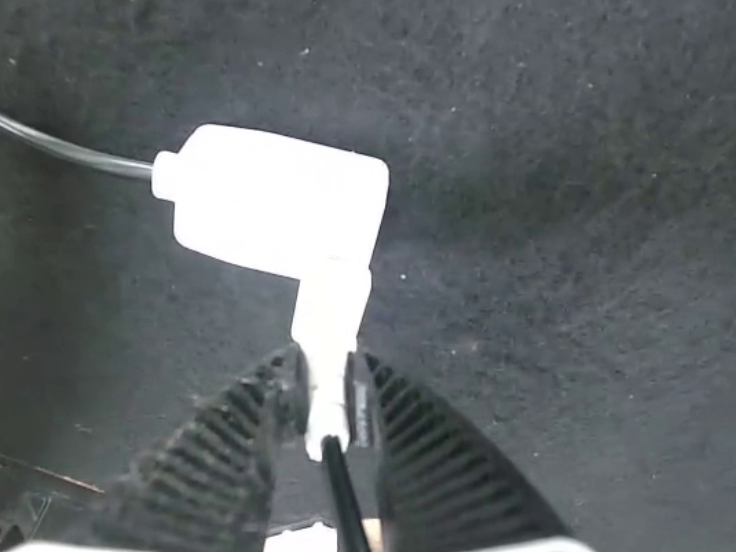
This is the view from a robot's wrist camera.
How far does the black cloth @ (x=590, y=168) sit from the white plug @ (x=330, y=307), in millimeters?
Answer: Best guess: 72 millimeters.
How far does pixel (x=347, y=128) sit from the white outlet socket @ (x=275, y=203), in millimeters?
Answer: Best guess: 25 millimeters.
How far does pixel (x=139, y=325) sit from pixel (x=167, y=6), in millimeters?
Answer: Best guess: 98 millimeters.
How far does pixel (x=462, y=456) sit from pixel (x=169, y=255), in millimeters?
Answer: Best guess: 111 millimeters.
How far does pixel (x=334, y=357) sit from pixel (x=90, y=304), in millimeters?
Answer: Best guess: 95 millimeters.
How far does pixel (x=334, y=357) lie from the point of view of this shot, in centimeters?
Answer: Somewhere near 13.7 centimeters.
